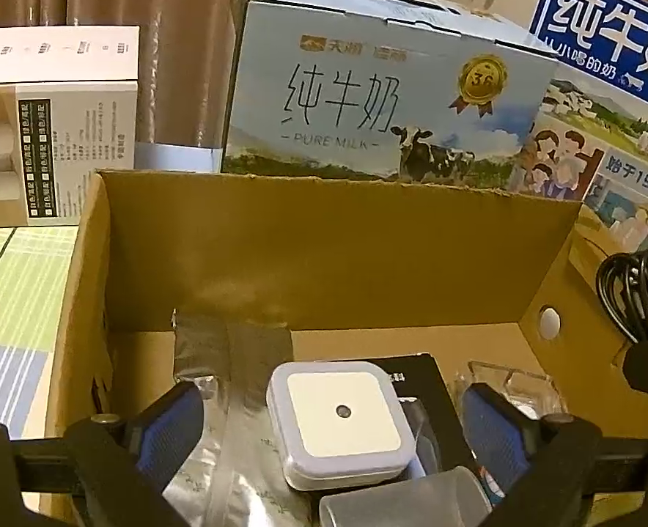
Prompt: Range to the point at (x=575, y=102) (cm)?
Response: 48.6 centimeters

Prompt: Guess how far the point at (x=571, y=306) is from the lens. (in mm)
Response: 380 millimeters

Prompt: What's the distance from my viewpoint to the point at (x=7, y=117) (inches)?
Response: 13.5 inches

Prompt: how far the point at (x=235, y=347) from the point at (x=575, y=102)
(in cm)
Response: 40.4 centimeters

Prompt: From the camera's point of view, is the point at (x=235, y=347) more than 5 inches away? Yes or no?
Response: Yes

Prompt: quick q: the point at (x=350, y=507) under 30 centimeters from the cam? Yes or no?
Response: Yes

